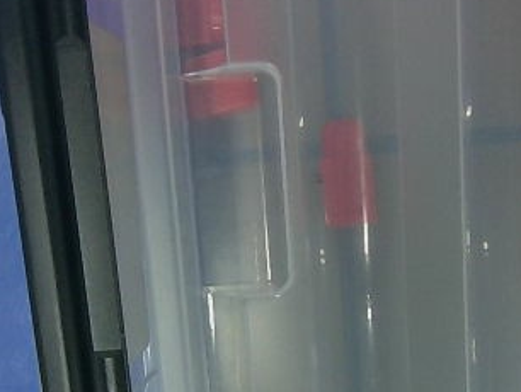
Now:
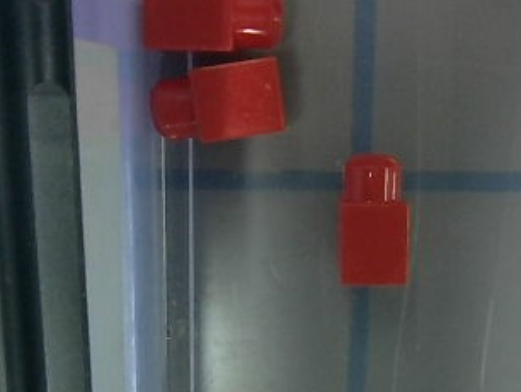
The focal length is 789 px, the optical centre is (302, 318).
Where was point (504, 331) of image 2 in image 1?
[470, 265]
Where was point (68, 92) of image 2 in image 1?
[85, 42]
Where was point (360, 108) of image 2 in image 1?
[325, 86]
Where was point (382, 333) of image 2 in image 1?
[364, 276]
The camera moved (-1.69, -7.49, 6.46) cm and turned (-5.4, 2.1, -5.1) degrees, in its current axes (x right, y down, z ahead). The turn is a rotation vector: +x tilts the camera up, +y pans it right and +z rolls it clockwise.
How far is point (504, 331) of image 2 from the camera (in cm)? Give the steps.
In image 1: (470, 265)
Lens distortion: small
Without the rotation = (470, 265) rotated by (5.4, -2.1, 5.1) degrees = (449, 204)
Shift in y = 204 − 331 = -127 px
Pixels from centre = 204 − 318 = -114 px
Depth = (focal length × move down − pixels from centre × move ahead) / shift = (789 × (-7.49) − (-114) × 6.46) / (-127) = (-5909.61 − (-736.44)) / (-127) = -5173.17 / (-127) = 40.7 cm
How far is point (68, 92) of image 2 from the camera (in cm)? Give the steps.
In image 1: (85, 42)
Lens distortion: small
Without the rotation = (85, 42) rotated by (5.4, -2.1, 5.1) degrees = (74, -69)
Shift in y = -69 − 92 = -161 px
Pixels from centre = -69 − 318 = -387 px
Depth = (focal length × move down − pixels from centre × move ahead) / shift = (789 × (-7.49) − (-387) × 6.46) / (-161) = (-5909.61 − (-2500.02)) / (-161) = -3409.59 / (-161) = 21.2 cm
